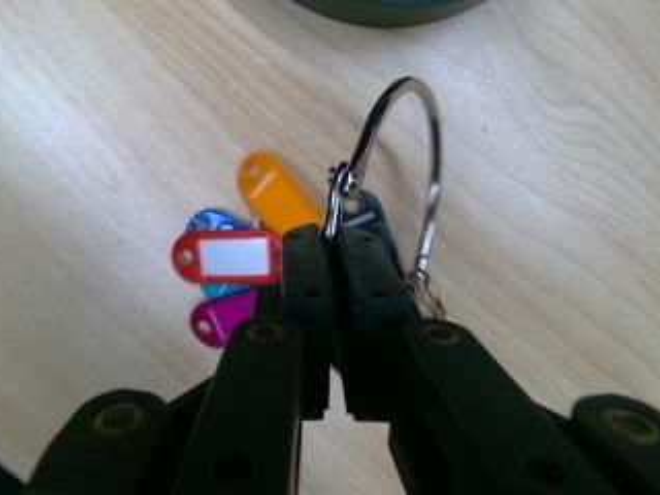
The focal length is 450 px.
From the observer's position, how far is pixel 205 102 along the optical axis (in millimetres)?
169

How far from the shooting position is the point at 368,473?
0.214 m

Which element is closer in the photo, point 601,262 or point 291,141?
point 291,141

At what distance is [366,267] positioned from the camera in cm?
9.2

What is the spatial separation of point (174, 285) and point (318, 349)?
120 mm

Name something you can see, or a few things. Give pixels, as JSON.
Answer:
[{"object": "silver metal key ring", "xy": [411, 155]}]

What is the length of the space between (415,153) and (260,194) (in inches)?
2.51

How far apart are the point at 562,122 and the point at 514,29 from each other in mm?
41

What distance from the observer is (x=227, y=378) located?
0.203ft

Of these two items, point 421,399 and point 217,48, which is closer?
point 421,399

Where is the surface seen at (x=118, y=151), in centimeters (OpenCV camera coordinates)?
(-8.3, -3.8, 16.9)

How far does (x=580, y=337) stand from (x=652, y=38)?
4.89 inches

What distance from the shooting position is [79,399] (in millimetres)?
190

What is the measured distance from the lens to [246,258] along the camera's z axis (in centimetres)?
17.0

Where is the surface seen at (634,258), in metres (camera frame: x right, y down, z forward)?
(0.130, 0.005, 0.204)

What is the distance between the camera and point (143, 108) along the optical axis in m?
0.166

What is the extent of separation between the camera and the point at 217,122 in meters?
0.171

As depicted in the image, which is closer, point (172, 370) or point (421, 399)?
point (421, 399)
